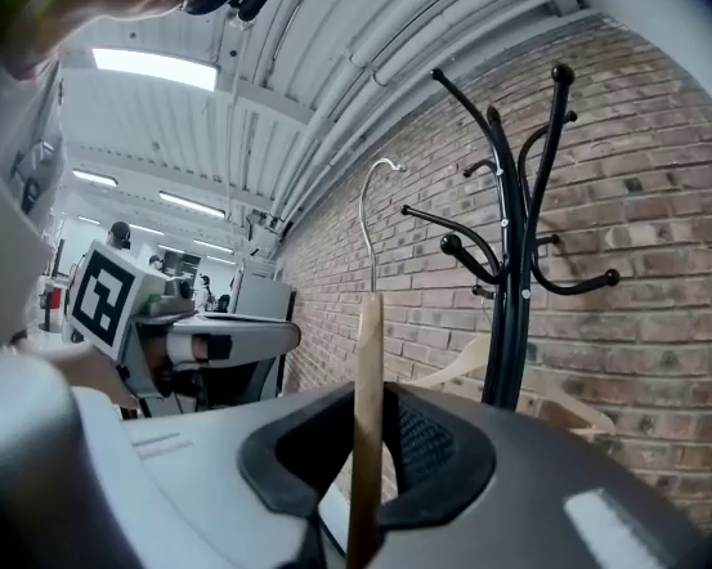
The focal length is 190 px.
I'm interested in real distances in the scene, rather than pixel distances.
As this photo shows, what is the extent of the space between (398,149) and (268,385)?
7.114 ft

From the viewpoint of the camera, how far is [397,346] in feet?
2.066

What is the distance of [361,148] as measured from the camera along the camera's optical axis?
4.308 ft

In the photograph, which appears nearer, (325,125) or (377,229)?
(377,229)

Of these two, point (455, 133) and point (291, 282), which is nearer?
point (455, 133)

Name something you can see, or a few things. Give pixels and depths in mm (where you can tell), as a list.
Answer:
- black coat rack (513,310): 191 mm
- wire hook (363,225)
- wooden clothes hanger (366,377)

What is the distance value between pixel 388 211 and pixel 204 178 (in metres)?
3.158

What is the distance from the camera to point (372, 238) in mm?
920

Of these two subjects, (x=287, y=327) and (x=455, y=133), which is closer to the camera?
(x=287, y=327)

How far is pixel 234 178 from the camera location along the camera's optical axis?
7.857 feet

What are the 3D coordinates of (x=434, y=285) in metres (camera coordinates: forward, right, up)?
(0.558, 0.236, -0.001)

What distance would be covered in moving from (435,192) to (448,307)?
16.40 inches

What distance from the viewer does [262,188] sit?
2.632 meters

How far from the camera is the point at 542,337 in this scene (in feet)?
0.935

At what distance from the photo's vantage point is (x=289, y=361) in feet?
5.579

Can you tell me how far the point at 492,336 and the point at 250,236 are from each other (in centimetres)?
451.4

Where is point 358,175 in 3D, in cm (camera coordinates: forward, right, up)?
(128.2, 1.1, 76.9)

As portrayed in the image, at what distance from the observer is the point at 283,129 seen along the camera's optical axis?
155.0cm
